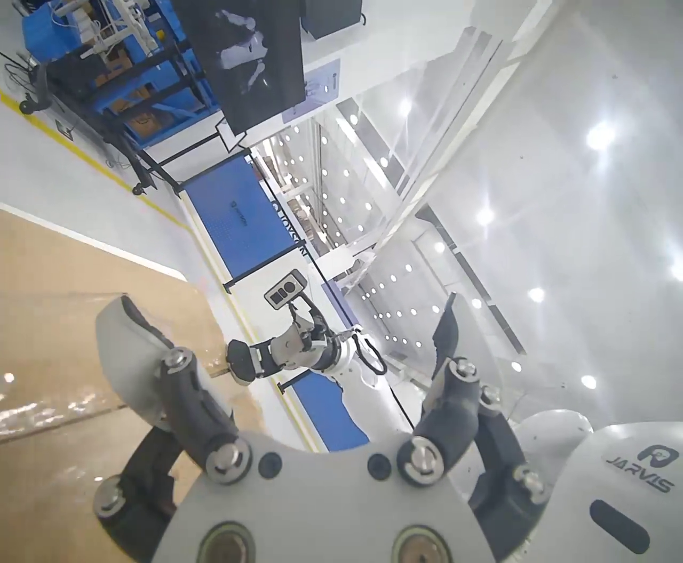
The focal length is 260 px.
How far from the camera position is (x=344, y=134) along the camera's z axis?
531.8 cm

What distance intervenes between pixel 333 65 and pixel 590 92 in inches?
132.28

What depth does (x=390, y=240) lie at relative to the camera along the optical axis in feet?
23.506

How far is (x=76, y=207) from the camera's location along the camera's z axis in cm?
133.0

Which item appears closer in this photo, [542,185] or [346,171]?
[542,185]

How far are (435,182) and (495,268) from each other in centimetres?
222.2

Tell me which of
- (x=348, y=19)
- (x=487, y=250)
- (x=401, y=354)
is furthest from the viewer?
(x=401, y=354)

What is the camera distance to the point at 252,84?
2050 mm

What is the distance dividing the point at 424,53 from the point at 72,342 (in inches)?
181.43

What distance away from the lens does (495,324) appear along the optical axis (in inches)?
225.27

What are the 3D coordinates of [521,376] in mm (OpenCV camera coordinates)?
(4322, 2016, 5494)

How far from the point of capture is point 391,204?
18.973 feet

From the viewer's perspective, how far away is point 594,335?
3947 mm

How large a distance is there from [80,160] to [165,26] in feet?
5.084

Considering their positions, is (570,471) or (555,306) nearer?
(570,471)

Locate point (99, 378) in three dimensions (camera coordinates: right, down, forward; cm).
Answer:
(-12.2, 5.0, 13.1)

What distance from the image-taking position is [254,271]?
3059 mm

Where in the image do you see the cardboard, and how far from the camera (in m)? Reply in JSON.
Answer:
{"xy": [64, 278], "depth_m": 0.140}
